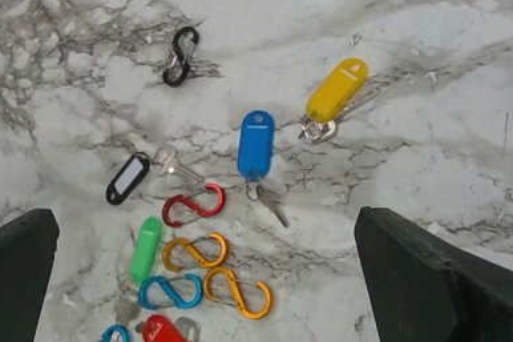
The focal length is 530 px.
> Would it be false to say the blue-tagged key near (x=258, y=125) is to the right of the yellow-tagged key near (x=343, y=81) from the camera's view?
A) no B) yes
B
> Poking the blue-tagged key near (x=258, y=125) so it drifts away from the red tag near (x=161, y=334): left or right side, as the camera sees it?
A) left B) right
A
> If the red tag near (x=161, y=334) is struck on the side facing toward the yellow-tagged key near (x=343, y=81), which way does it get knocked from the camera's view, right or left?
A) right B) left
B
